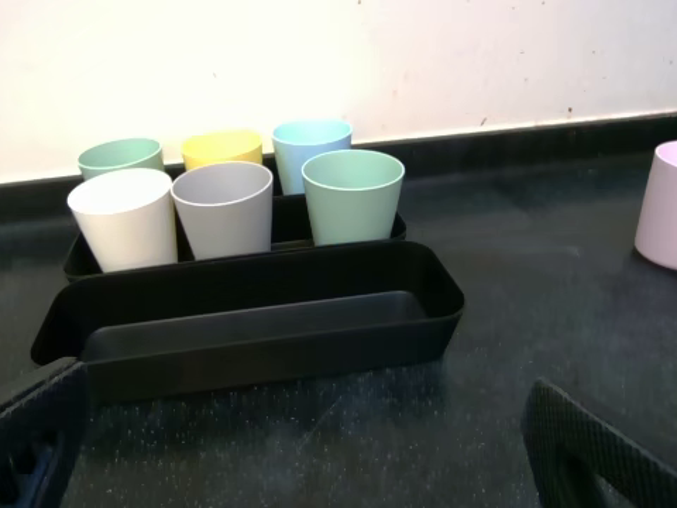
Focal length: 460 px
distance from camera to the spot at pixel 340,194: 31.6 cm
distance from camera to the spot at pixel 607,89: 53.4 cm
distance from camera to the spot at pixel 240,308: 34.0 cm
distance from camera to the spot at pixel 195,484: 22.4 cm
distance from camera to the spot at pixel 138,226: 30.7 cm
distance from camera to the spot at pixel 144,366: 24.8 cm
